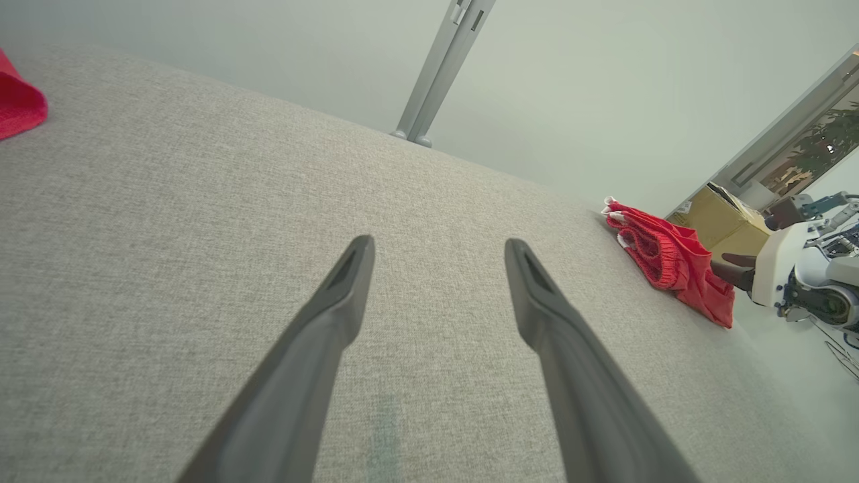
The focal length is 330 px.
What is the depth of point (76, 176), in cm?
15.1
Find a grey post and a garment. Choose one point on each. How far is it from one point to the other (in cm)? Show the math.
Grey post: pixel (442, 68), depth ≈ 56.6 cm
Garment: pixel (670, 268), depth ≈ 34.2 cm
Offset across the image ≈ 39.8 cm
Depth offset = 56.6 - 34.2 = 22.4 cm
Distance = sqrt(offset across the image^2 + depth offset^2) = sqrt(39.8^2 + 22.4^2) = 45.7 cm
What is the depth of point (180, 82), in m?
0.245
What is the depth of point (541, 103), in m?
0.660
